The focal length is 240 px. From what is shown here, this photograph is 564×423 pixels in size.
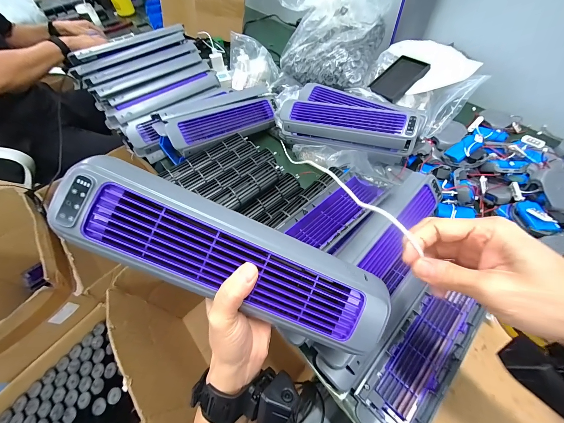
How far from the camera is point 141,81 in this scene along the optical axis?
59.7cm

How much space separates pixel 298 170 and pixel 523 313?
1.588 feet

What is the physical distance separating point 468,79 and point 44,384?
1437mm

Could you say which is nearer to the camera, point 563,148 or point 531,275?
point 531,275

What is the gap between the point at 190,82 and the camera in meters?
0.629

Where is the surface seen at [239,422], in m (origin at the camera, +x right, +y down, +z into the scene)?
(-0.043, 0.214, 0.241)

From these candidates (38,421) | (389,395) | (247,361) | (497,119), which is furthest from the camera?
(38,421)

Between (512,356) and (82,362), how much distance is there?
1.073 meters

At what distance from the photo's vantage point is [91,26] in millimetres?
942

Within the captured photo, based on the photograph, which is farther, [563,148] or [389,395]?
[563,148]

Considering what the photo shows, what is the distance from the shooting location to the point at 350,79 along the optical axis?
2.011ft

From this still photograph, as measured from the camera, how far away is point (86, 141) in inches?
40.01

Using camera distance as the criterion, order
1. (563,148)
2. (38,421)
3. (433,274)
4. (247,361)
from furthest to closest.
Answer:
(38,421), (563,148), (247,361), (433,274)

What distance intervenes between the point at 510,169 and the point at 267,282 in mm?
547

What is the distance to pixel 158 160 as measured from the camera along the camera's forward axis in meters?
0.607

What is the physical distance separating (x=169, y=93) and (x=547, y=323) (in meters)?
0.752

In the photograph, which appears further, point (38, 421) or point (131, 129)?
point (38, 421)

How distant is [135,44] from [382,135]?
64.5cm

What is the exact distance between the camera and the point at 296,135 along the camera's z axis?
581 millimetres

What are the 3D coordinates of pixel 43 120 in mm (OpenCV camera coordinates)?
(-884, -336, 882)

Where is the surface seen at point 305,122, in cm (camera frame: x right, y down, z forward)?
(5.5, -20.8, 55.5)

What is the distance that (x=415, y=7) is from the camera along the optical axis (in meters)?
0.586

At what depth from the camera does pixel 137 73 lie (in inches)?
23.59
